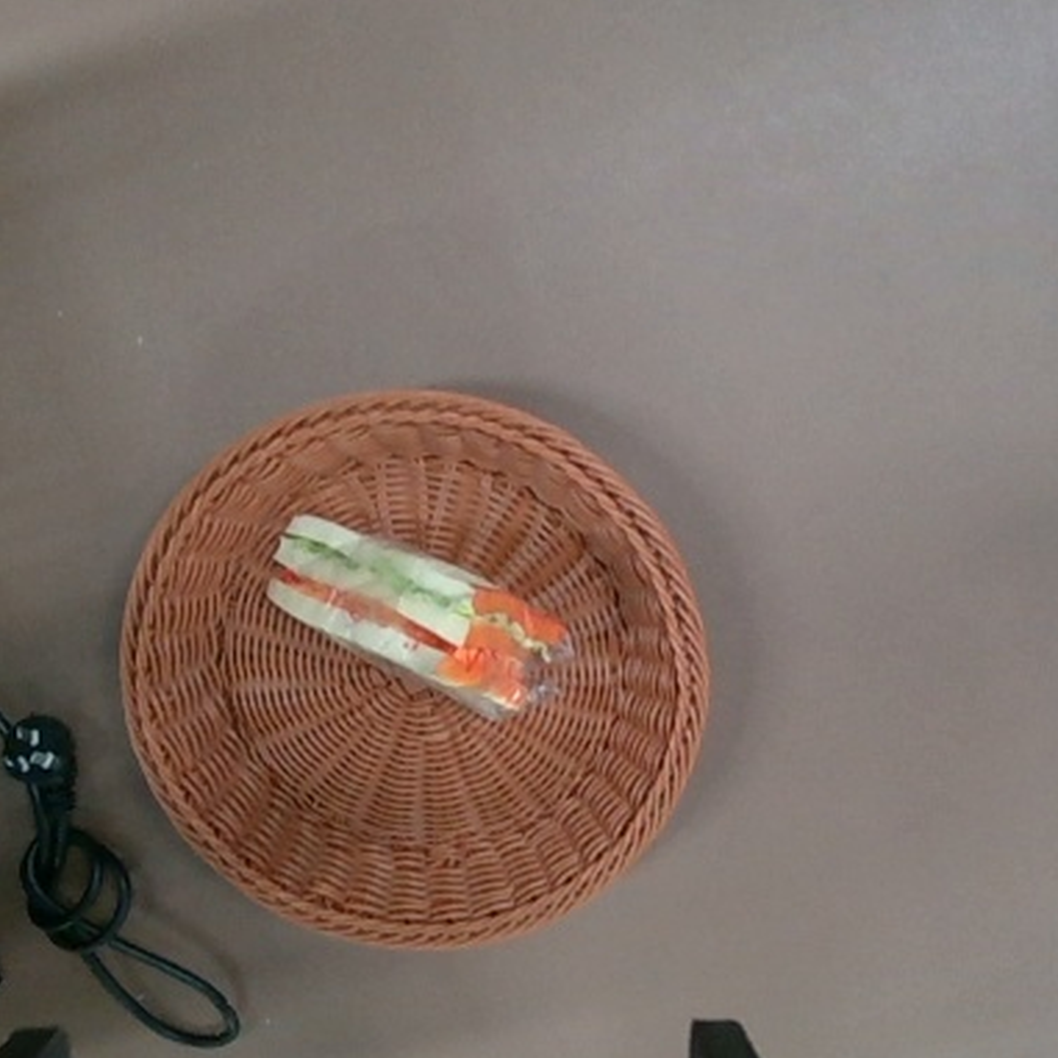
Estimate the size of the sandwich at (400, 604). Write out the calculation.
Real size ≈ 14.7 cm
Opposite edges: (279, 544), (540, 675)
Size in the image = √((540 − 279)² + (675 − 544)²) = 292 px
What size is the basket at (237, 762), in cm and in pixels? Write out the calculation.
Real size ≈ 28.5 cm
Opposite edges: (209, 465), (618, 873)
Size in the image = √((618 − 209)² + (873 − 465)²) = 578 px
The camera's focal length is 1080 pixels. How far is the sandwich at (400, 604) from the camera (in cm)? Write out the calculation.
Distance = focal length × real size ÷ size in the image = 1080 × 14.7 ÷ 292 = 54.4 cm
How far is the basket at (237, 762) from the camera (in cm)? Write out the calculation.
Distance = focal length × real size ÷ size in the image = 1080 × 28.5 ÷ 578 = 53.3 cm
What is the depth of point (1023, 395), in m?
0.55
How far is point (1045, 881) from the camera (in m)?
0.61
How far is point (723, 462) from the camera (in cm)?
56.0
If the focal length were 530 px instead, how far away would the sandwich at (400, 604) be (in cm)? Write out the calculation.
Distance = focal length × real size ÷ size in the image = 530 × 14.7 ÷ 292 = 26.7 cm
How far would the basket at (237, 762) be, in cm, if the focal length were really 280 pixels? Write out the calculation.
Distance = focal length × real size ÷ size in the image = 280 × 28.5 ÷ 578 = 13.8 cm
